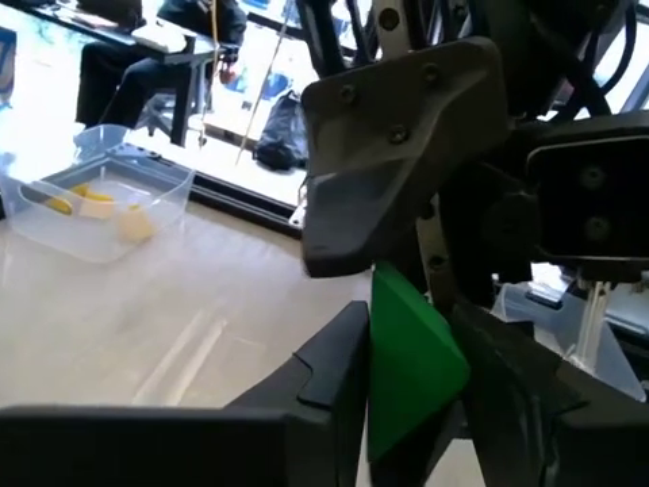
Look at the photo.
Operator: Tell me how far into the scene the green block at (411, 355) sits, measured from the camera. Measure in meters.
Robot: 0.088 m
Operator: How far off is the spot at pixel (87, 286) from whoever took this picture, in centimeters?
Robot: 46.1 cm
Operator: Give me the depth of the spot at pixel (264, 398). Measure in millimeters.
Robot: 62 mm
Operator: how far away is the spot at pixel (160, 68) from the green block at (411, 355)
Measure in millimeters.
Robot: 2266 mm
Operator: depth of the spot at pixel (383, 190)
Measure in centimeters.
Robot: 9.2 cm
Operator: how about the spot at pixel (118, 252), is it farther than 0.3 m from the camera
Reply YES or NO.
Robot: YES
